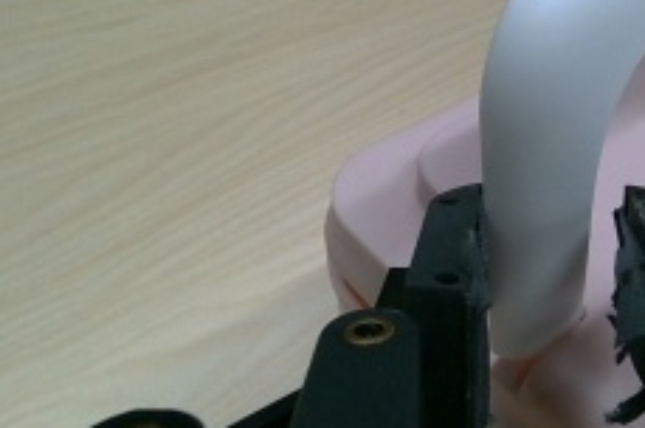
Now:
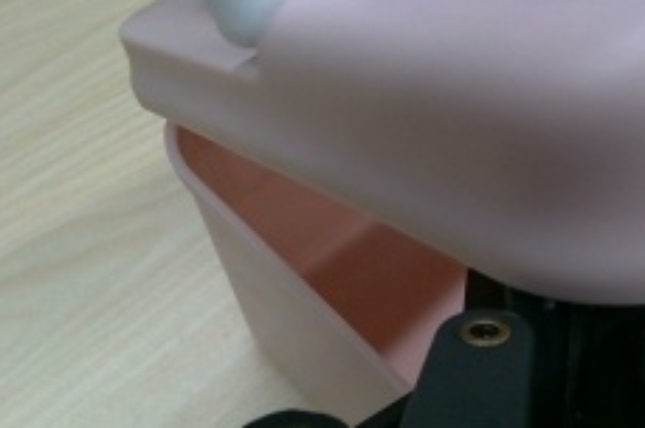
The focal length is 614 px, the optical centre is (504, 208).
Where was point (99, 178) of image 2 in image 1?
[218, 267]
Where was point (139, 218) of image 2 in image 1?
[251, 309]
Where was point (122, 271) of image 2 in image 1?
[233, 362]
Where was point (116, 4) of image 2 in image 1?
[241, 98]
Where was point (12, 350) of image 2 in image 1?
out of view
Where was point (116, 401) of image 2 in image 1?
out of view
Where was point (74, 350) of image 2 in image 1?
out of view
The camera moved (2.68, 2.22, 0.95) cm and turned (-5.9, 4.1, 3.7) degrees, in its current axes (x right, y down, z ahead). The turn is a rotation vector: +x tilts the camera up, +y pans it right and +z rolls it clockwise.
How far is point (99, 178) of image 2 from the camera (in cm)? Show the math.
Match in image 1: (218, 267)
Lens distortion: small
Corrected for the turn = (218, 267) rotated by (5.9, -4.1, -3.7) degrees = (167, 225)
Parallax in x = 167 - 99 = 68 px
Pixels from centre = 167 - 504 = -337 px
Depth = (focal length × move right - pixels from centre × move ahead) / parallax = (614 × 2.68 - (-337) × 0.95) / 68 = (1645.52 - (-320.15)) / 68 = 1965.67 / 68 = 28.9 cm
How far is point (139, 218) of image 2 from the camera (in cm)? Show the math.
Match in image 1: (251, 309)
Lens distortion: small
Corrected for the turn = (251, 309) rotated by (5.9, -4.1, -3.7) degrees = (207, 265)
Parallax in x = 207 - 139 = 68 px
Pixels from centre = 207 - 504 = -297 px
Depth = (focal length × move right - pixels from centre × move ahead) / parallax = (614 × 2.68 - (-297) × 0.95) / 68 = (1645.52 - (-282.15)) / 68 = 1927.67 / 68 = 28.3 cm
